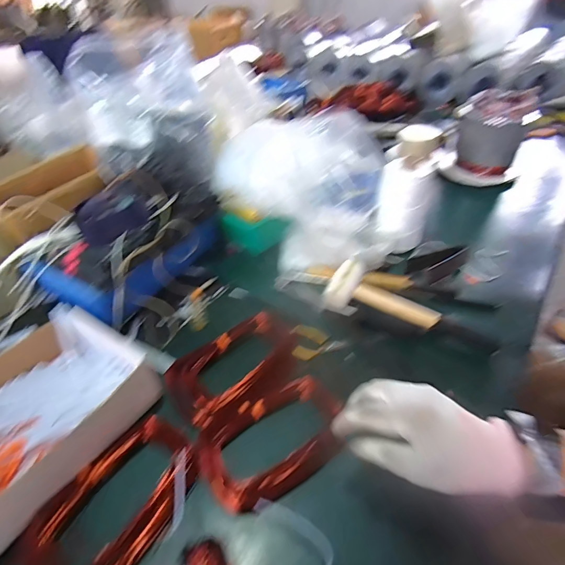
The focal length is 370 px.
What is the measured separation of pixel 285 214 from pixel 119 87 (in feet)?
1.296

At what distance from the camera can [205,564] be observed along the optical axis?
22.1 cm

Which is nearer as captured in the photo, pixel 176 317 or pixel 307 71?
pixel 176 317

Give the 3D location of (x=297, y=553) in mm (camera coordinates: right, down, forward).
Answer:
(15, 270, 367)

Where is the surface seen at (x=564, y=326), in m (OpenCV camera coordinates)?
(0.737, 0.116, 0.960)

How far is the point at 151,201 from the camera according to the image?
2.108 ft

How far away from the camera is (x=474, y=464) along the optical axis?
30.0 cm

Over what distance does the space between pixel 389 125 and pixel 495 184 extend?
403mm

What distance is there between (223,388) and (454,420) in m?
0.305

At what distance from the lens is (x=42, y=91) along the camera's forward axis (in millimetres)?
1040

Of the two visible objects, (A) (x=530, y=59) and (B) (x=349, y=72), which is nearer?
(B) (x=349, y=72)

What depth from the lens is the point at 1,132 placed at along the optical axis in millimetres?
1155

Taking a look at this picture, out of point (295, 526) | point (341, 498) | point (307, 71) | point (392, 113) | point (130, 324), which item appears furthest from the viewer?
point (307, 71)

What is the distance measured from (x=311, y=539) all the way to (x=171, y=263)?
1.491 feet

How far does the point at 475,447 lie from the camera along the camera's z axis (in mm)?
303

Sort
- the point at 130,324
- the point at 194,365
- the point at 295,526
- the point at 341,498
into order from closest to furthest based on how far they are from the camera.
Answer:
1. the point at 295,526
2. the point at 341,498
3. the point at 194,365
4. the point at 130,324

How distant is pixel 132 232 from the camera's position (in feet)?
1.910

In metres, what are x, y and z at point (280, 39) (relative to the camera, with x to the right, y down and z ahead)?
(-0.014, -1.481, 2.238)

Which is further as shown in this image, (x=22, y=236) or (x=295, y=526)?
(x=22, y=236)

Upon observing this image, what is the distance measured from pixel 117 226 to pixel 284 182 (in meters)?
0.278

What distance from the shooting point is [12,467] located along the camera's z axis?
16.14 inches

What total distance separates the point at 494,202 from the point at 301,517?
0.898 m

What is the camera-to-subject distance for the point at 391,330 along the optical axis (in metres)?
0.562
